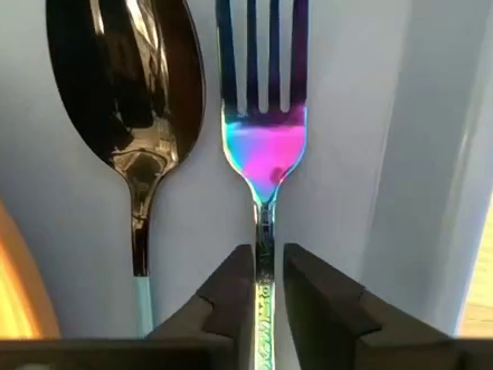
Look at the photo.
[request] Determine if the dark-bowled spoon at (128, 102) is positioned left of the end effector. Write 1 for yes and 0 for no.
[reply] 1
[request] the 3d offset from hand to the light-blue rectangular plastic tray at (345, 112) in hand frame
Report lengths in mm.
[reply] right: 24 millimetres, up: 42 millimetres, forward: 16 millimetres
[request] How far must you still advance to be level with the dark-bowled spoon at (128, 102)? Report lengths in mm.
[reply] 9 millimetres
